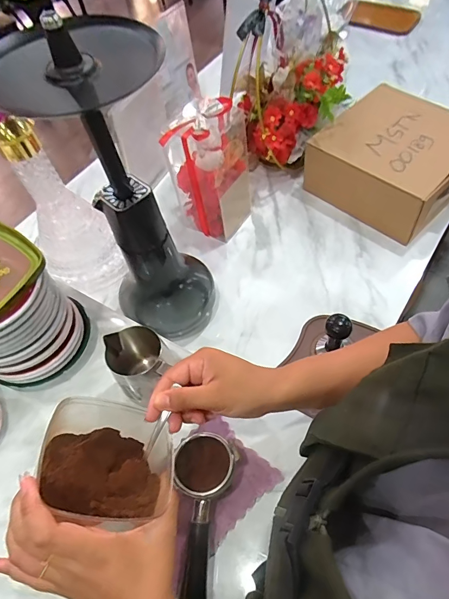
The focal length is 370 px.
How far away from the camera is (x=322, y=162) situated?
774 millimetres

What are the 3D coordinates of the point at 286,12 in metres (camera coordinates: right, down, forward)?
(0.192, -0.813, 1.250)

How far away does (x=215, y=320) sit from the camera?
2.190 ft

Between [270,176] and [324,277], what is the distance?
0.322m

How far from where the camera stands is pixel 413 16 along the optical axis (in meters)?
1.306

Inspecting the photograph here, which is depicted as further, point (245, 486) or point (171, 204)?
point (171, 204)

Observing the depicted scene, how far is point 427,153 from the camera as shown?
0.727 metres

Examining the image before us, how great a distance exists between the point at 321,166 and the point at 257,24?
243 millimetres

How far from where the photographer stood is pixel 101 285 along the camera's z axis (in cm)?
75.5

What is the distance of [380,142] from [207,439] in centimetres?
65.8

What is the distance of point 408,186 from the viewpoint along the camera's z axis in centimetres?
68.0

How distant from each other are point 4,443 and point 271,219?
0.617m

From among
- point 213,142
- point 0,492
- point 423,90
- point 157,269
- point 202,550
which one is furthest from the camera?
point 423,90

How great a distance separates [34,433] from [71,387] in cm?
7.6

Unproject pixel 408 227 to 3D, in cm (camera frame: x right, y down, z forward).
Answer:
(34.9, -13.1, 70.9)

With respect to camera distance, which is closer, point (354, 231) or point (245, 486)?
point (245, 486)

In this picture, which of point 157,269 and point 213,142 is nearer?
point 157,269

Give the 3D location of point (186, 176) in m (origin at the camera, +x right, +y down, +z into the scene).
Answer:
(-0.063, -0.208, 0.729)

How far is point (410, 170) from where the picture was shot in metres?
0.701

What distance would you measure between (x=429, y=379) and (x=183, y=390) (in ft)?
0.680

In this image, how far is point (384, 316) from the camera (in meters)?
0.642

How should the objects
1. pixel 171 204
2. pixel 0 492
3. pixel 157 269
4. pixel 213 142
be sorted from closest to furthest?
pixel 0 492, pixel 157 269, pixel 213 142, pixel 171 204

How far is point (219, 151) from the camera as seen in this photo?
2.354ft
